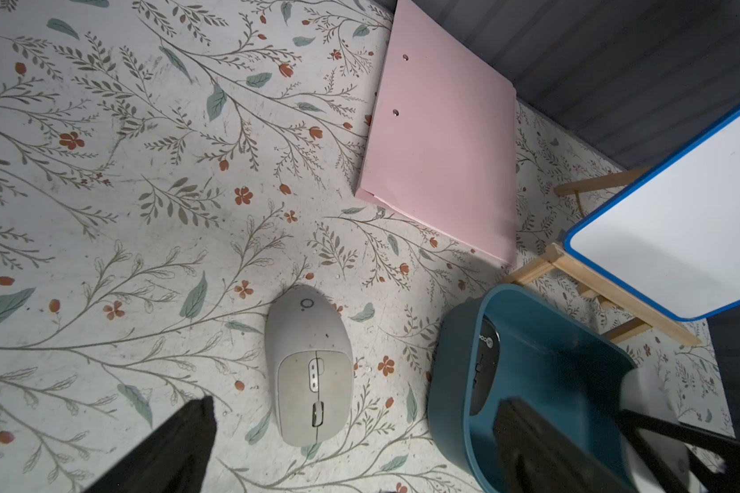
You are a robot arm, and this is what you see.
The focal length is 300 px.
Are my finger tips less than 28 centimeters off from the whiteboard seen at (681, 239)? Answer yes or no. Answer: no
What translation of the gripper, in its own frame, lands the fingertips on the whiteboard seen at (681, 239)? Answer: right: 31.4 centimeters, down: 3.6 centimeters, forward: 19.0 centimeters
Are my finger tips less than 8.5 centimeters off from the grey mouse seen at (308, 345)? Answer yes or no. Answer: no
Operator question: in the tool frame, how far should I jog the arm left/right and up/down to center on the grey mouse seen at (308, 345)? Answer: left: 3.1 centimeters, down: 7.5 centimeters
